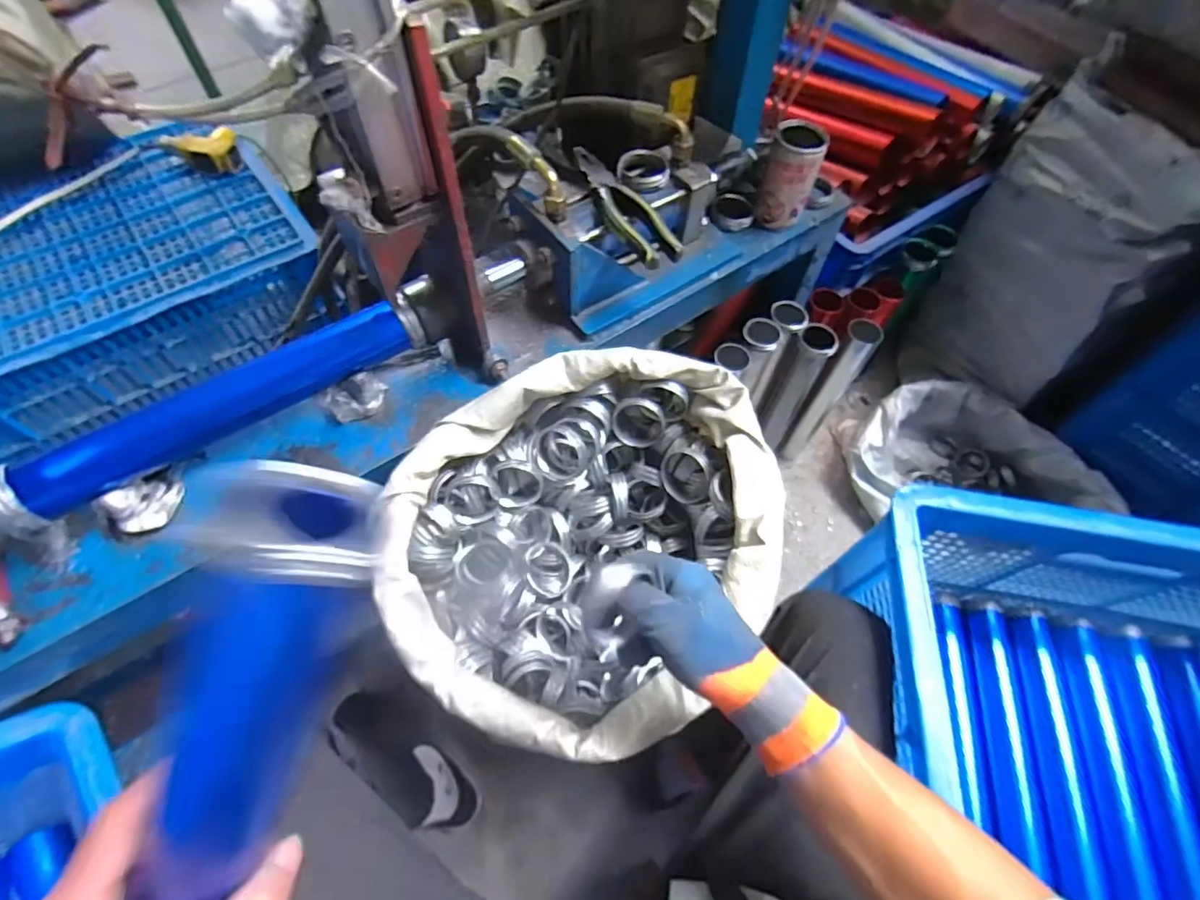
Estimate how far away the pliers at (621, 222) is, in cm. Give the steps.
Edge pixels: (574, 150), (681, 256)
Physical size across the line of sight: about 16.4 cm
Apparent size = sqrt((681 - 574)^2 + (256 - 150)^2) = 151 px
Focal length: about 550 px
Depth = focal length * physical size / apparent size = 550 * 16.4 / 151 = 59.7 cm
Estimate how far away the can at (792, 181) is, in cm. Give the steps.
Edge pixels: (806, 121), (773, 229)
Physical size across the line of sight: about 14.2 cm
Apparent size = sqrt((806 - 773)^2 + (229 - 121)^2) = 113 px
Depth = focal length * physical size / apparent size = 550 * 14.2 / 113 = 69.1 cm
